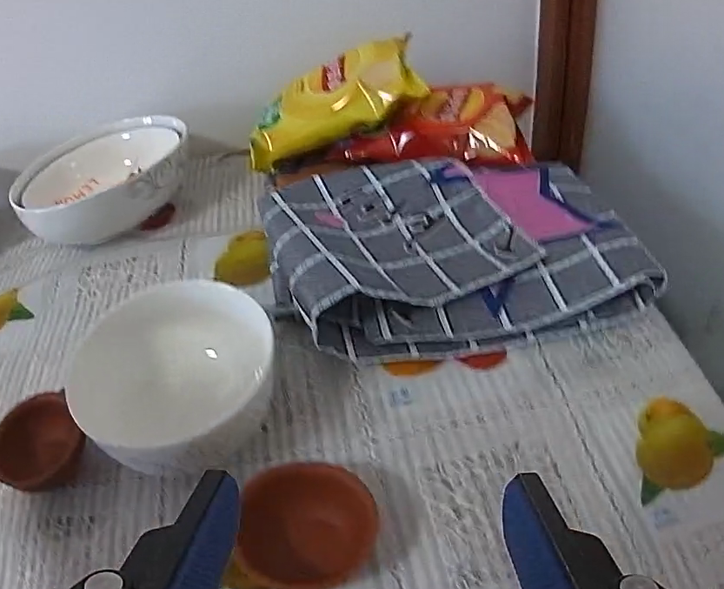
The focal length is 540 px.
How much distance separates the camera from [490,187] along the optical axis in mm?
414

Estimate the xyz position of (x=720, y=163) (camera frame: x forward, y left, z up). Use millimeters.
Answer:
(402, -326, 128)

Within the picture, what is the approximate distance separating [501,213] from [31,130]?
1.806 ft

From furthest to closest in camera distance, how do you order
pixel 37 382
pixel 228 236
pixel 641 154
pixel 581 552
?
pixel 641 154
pixel 228 236
pixel 37 382
pixel 581 552

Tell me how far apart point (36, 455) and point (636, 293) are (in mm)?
408

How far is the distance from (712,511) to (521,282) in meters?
0.197

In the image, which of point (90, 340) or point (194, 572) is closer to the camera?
point (194, 572)

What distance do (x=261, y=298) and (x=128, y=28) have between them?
0.376 meters

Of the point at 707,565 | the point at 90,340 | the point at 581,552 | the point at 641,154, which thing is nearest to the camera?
the point at 581,552

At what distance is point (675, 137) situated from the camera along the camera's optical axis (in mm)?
458

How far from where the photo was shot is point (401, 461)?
28.6 centimetres

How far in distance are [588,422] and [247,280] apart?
0.273 m

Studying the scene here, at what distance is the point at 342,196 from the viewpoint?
42.2 cm

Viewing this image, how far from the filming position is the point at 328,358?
34.8 cm

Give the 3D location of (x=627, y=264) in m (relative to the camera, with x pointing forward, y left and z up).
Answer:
(0.327, -0.177, 0.023)

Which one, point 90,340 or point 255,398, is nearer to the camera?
point 255,398

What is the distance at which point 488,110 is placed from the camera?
0.464m

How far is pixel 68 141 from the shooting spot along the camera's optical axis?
53.8 centimetres

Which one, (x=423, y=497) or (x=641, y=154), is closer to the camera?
(x=423, y=497)

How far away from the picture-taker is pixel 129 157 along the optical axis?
556 mm

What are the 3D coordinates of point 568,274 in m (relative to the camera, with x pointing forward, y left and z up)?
(0.348, -0.141, 0.016)

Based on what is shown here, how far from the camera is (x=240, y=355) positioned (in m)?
0.315

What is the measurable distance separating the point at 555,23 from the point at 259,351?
1.745 feet
